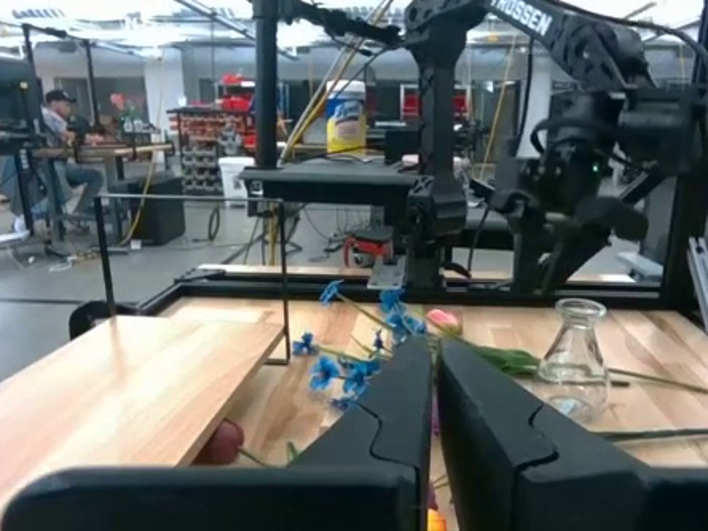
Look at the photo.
**Question:** Taking the point at (15, 452) as the closer one, how much farther is the table @ (55, 145) (centimetres)?
**Answer:** 367.2 centimetres

**Question:** Need to know the nearer one: the point at (696, 136) or the point at (153, 222).
**Answer:** the point at (696, 136)

**Question:** Could you estimate how far the point at (413, 262) is from the camera (centimetres)?
**Answer:** 86.7 centimetres

